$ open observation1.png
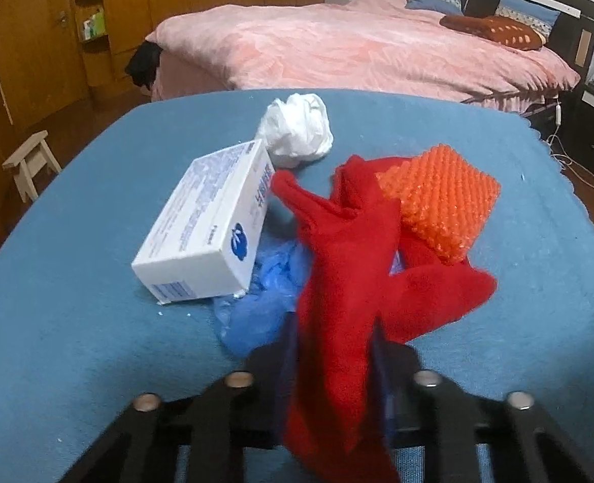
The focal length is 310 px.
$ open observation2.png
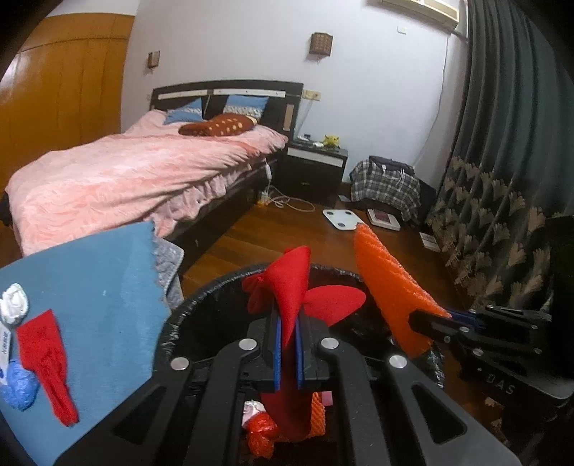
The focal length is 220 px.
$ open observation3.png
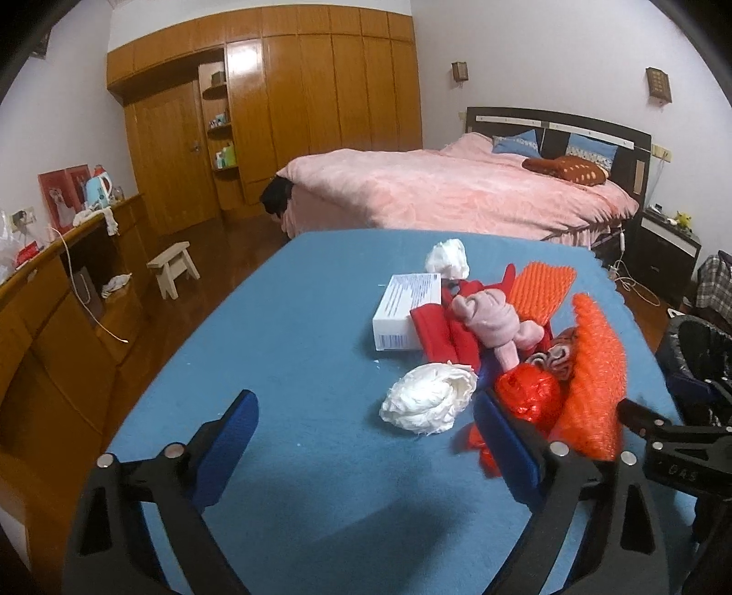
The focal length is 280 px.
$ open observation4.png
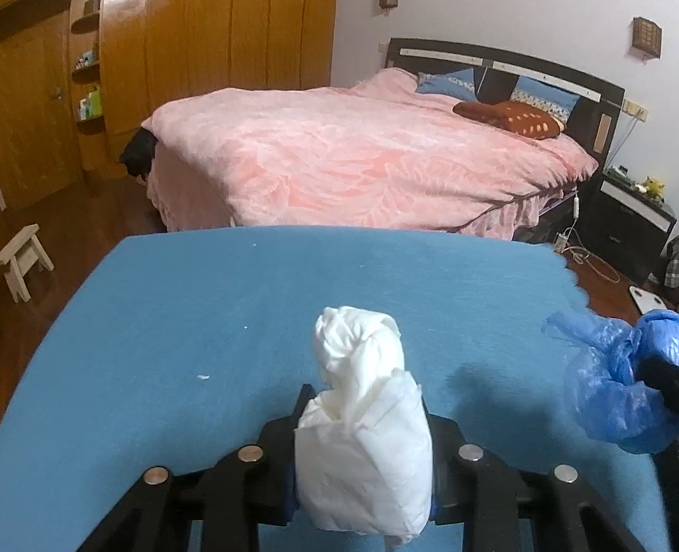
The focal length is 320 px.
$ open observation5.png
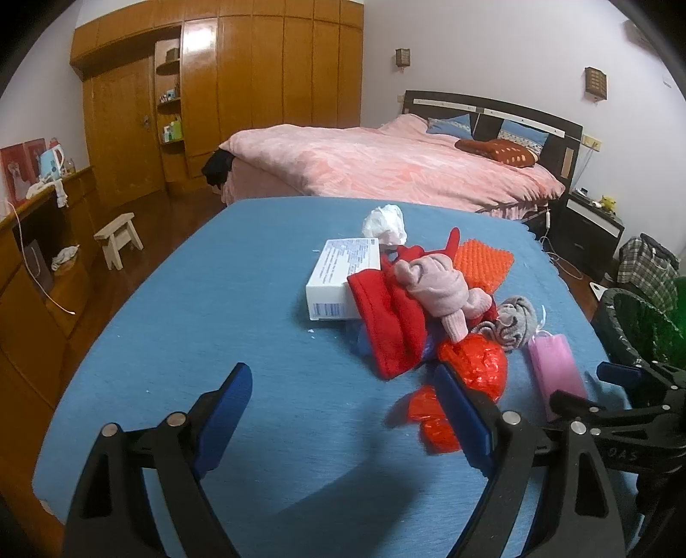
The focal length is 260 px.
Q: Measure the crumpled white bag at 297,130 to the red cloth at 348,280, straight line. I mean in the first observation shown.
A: 13.5 cm
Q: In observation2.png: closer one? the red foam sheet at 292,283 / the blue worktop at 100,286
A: the red foam sheet
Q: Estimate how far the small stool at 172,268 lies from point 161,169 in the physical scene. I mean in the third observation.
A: 210.3 cm
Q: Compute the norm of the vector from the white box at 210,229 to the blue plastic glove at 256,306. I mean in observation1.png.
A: 4.0 cm
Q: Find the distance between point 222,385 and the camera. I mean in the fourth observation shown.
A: 20.7 cm
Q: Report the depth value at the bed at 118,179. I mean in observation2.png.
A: 57.4 cm
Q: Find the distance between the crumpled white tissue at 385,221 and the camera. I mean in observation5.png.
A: 27.3 cm
